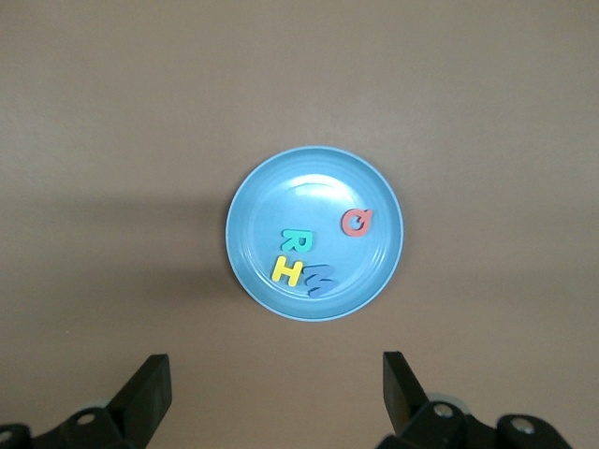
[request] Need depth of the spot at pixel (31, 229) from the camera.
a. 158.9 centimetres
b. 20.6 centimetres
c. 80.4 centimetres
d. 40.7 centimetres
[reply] d.
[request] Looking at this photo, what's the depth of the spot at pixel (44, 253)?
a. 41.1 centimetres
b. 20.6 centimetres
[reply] a.
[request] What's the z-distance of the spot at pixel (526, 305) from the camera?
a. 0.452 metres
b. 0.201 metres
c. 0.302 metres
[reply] a.
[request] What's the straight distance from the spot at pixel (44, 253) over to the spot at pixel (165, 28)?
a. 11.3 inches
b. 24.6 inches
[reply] a.
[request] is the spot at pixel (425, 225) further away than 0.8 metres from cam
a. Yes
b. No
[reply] b.
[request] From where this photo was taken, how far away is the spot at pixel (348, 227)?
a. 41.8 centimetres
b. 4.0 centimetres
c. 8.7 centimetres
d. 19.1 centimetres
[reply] a.
